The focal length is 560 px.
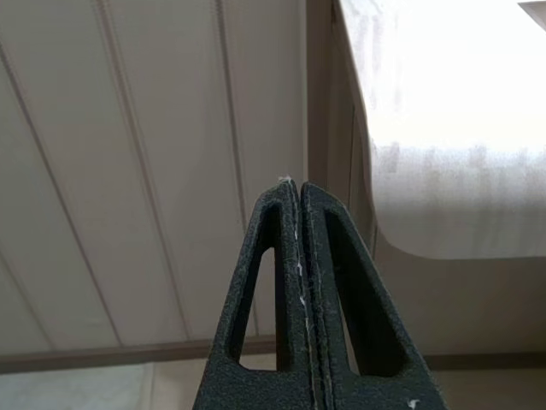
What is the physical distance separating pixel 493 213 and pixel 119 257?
71.8 centimetres

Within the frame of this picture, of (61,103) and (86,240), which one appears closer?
(61,103)

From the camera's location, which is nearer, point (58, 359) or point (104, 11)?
point (104, 11)

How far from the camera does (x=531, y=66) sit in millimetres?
298

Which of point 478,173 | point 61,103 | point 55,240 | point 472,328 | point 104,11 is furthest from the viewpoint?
point 472,328

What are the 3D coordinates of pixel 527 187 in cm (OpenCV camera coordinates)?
(12.5, -0.9, 28.1)

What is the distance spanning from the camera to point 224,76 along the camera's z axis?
663 millimetres

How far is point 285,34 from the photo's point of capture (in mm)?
625

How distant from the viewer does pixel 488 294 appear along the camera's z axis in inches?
37.41

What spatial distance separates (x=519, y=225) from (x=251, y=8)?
0.411m

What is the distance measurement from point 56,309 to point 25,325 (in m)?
0.095

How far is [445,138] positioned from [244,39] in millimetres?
401

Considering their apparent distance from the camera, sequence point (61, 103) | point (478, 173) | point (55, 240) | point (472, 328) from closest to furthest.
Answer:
point (478, 173) → point (61, 103) → point (55, 240) → point (472, 328)

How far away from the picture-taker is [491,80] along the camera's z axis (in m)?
0.293

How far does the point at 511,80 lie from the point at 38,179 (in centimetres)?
65.7

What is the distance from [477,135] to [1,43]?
54.4cm

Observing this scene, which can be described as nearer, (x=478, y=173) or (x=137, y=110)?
(x=478, y=173)

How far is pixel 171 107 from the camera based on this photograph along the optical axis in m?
0.690

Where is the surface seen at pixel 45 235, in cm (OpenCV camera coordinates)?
(-35.9, 4.8, 85.0)

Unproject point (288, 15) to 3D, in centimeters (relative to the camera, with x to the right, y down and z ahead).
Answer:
(1.4, -20.5, 61.0)

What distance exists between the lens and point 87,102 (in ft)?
2.218

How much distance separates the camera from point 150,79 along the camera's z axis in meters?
0.659

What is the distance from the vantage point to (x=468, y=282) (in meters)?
0.934
